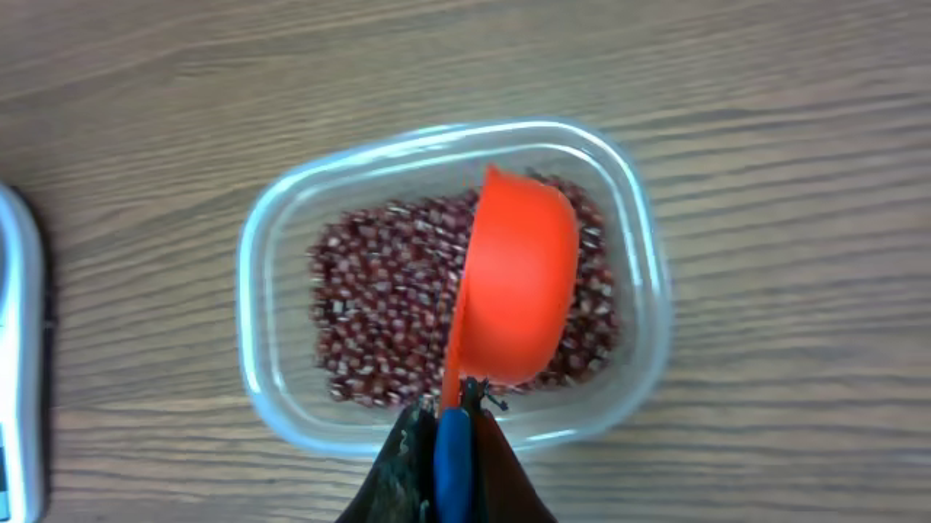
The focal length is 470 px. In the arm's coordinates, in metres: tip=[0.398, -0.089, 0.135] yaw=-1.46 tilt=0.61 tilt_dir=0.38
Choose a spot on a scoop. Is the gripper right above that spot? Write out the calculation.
Scoop: pixel (521, 256)
Going straight down, the gripper lands at: (509, 380)
Offset right in the picture ≈ 0.011 m
Offset up in the picture ≈ 0.038 m
Picture right, in the arm's axes = (cos(yaw), sin(yaw)) = (cos(-1.46), sin(-1.46)) = (0.111, -0.994)
Picture up, in the arm's axes = (-sin(yaw), cos(yaw)) = (0.994, 0.111)
Move = offset right × picture right + offset up × picture up = 0.011 × (0.111, -0.994) + 0.038 × (0.994, 0.111) = (0.039, -0.007) m
Goal = tip + move = (0.398, -0.089) + (0.039, -0.007) = (0.437, -0.096) m
Length of the move = √(0.039² + (-0.007)²) = 0.040 m
Lined up (within 0.02 m)? 0.040 ≥ 0.02, so no
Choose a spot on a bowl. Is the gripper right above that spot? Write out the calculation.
Bowl: pixel (431, 160)
Going straight down, the gripper lands at: (509, 380)
Offset right in the picture ≈ -0.027 m
Offset up in the picture ≈ 0.086 m
Picture right, in the arm's axes = (cos(yaw), sin(yaw)) = (cos(-1.46), sin(-1.46)) = (0.111, -0.994)
Picture up, in the arm's axes = (-sin(yaw), cos(yaw)) = (0.994, 0.111)
Move = offset right × picture right + offset up × picture up = -0.027 × (0.111, -0.994) + 0.086 × (0.994, 0.111) = (0.082, 0.036) m
Goal = tip + move = (0.398, -0.089) + (0.082, 0.036) = (0.480, -0.053) m
Length of the move = √(0.082² + 0.036²) = 0.090 m
Lined up (within 0.02 m)? 0.090 ≥ 0.02, so no
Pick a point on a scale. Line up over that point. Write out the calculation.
Scale: pixel (21, 244)
Going straight down, the gripper lands at: (509, 380)
Offset right in the picture ≈ -0.291 m
Offset up in the picture ≈ 0.070 m
Picture right, in the arm's axes = (cos(yaw), sin(yaw)) = (cos(-1.46), sin(-1.46)) = (0.111, -0.994)
Picture up, in the arm's axes = (-sin(yaw), cos(yaw)) = (0.994, 0.111)
Move = offset right × picture right + offset up × picture up = -0.291 × (0.111, -0.994) + 0.070 × (0.994, 0.111) = (0.037, 0.297) m
Goal = tip + move = (0.398, -0.089) + (0.037, 0.297) = (0.435, 0.208) m
Length of the move = √(0.037² + 0.297²) = 0.299 m
Lined up already (within 0.02 m)? 0.299 ≥ 0.02, so no
